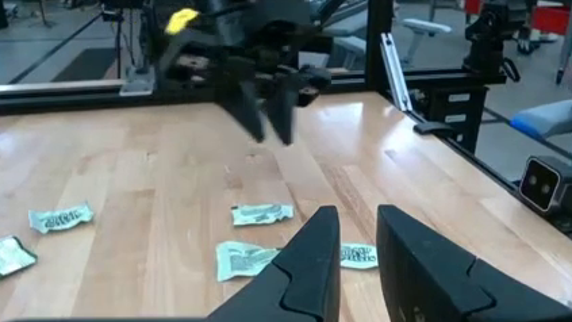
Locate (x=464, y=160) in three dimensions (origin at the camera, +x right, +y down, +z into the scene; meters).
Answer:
(0.227, -0.001, 0.541)

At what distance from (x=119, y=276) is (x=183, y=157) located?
0.219 m

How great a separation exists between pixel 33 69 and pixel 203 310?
396.8 centimetres

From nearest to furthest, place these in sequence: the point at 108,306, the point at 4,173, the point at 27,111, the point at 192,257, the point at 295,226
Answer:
1. the point at 108,306
2. the point at 192,257
3. the point at 295,226
4. the point at 4,173
5. the point at 27,111

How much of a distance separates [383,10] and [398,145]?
285mm

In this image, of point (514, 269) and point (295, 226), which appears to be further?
point (295, 226)

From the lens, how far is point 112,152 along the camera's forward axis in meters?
0.577

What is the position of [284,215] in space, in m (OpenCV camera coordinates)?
(0.000, 0.053, 0.433)

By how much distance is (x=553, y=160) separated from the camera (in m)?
0.416

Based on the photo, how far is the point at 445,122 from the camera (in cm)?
84.6

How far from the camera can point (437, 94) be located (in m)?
0.825

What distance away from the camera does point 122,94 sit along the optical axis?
0.736 meters

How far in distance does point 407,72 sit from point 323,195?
1.547ft

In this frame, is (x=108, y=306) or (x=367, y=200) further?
(x=367, y=200)

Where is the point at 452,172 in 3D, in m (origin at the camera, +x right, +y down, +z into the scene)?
(0.199, 0.014, 0.511)

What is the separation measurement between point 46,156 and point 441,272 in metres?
0.594

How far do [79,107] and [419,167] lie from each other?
542mm

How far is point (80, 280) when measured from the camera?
35.7 centimetres

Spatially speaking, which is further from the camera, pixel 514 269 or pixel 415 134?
pixel 415 134

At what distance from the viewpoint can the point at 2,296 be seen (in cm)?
34.4

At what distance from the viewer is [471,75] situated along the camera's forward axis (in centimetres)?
82.8

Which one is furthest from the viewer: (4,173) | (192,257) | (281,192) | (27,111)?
(27,111)

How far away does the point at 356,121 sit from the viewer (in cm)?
67.0
